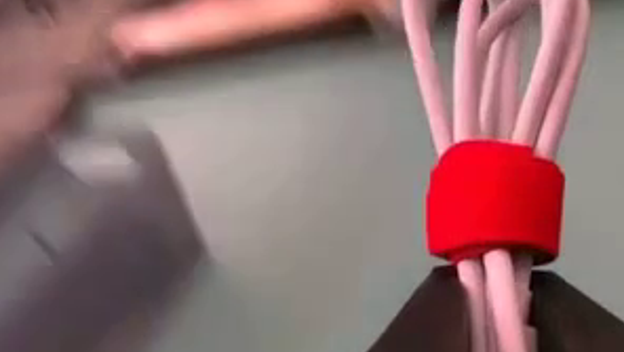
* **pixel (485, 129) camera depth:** 10.6 cm
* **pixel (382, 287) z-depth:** 40.6 cm
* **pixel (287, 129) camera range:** 59.1 cm
